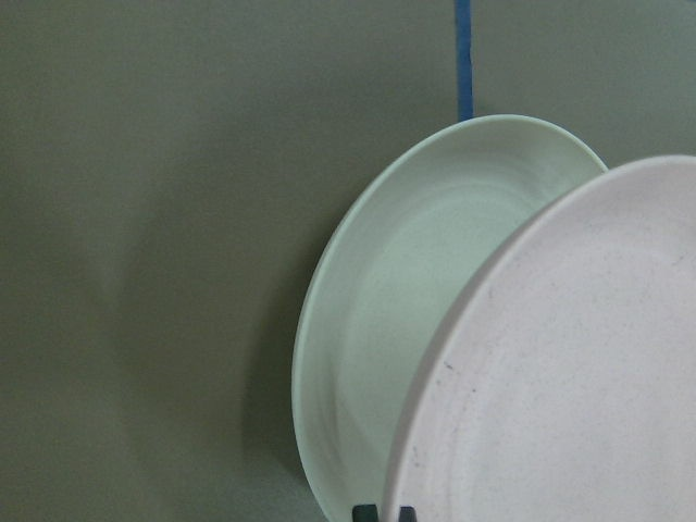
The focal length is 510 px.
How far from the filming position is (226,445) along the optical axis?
0.714 feet

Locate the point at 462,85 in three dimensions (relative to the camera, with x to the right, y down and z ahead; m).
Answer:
(0.057, -0.089, 0.253)

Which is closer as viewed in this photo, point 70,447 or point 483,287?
point 483,287

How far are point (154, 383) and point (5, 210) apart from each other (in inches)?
3.22

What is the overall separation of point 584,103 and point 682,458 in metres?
0.196

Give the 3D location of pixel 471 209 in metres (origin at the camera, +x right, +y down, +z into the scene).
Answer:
(0.060, -0.027, 0.247)

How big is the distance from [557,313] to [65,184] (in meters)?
0.180

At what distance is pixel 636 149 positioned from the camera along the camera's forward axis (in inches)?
12.88

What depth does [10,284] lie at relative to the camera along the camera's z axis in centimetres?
17.2

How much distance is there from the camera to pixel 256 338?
0.218 meters

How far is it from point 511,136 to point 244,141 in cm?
12.1

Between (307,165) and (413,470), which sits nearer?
(413,470)

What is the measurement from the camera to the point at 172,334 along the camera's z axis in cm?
20.1

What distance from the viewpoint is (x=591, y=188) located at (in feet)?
0.547

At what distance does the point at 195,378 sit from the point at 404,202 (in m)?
0.115

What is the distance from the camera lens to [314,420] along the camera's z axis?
21.7cm

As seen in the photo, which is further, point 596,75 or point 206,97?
point 596,75

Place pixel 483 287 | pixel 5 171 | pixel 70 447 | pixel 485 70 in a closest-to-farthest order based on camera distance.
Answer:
pixel 483 287
pixel 5 171
pixel 70 447
pixel 485 70

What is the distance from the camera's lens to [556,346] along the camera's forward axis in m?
0.183

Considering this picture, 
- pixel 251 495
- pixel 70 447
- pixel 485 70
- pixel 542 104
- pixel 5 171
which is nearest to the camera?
pixel 5 171

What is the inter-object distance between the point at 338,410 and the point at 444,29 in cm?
18.6

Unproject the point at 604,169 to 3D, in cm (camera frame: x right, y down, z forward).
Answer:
(13.3, -4.9, 26.3)

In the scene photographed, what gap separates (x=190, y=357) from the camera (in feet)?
0.674
